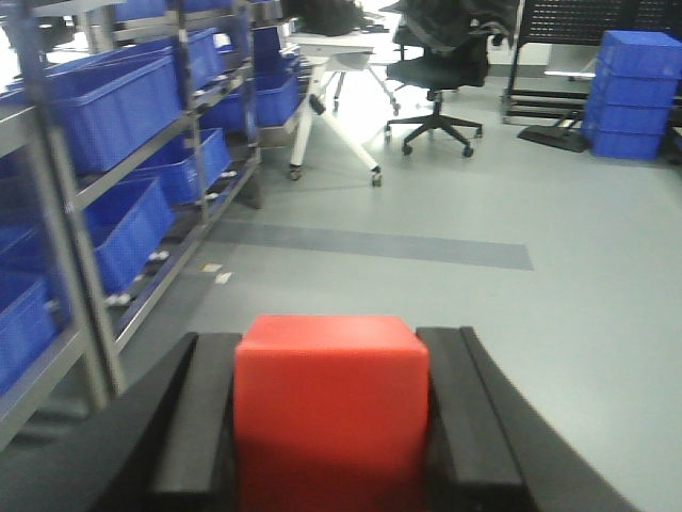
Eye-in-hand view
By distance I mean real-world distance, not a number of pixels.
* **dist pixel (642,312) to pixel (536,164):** 52 in
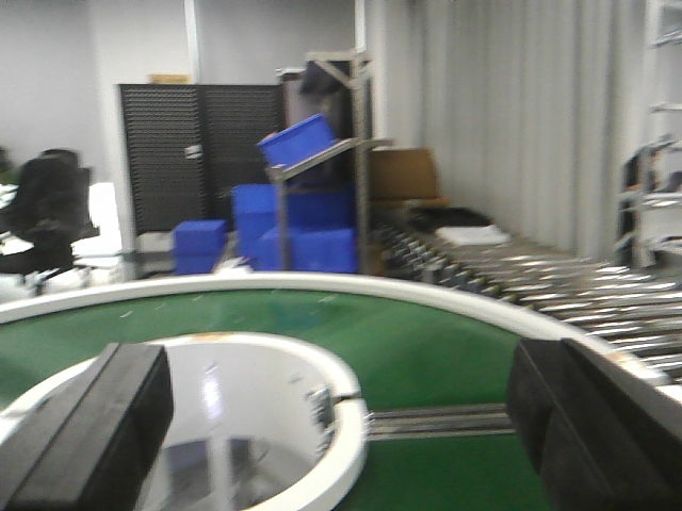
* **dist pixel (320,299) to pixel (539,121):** 67 in
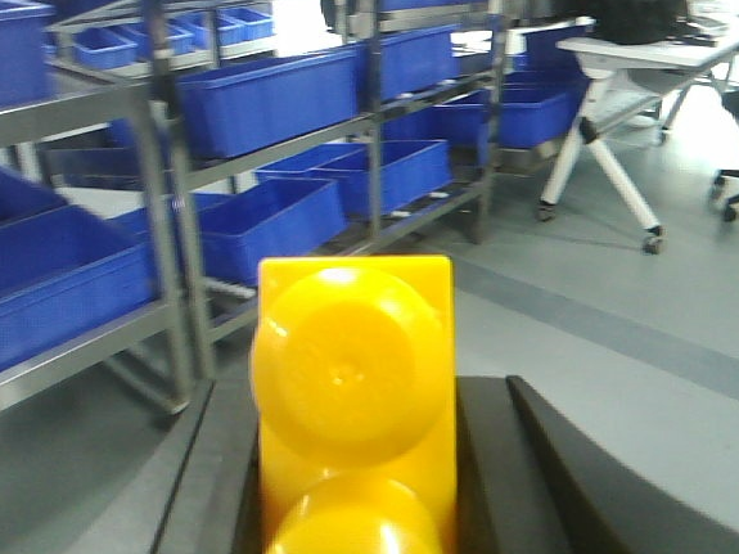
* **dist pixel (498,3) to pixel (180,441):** 88 in
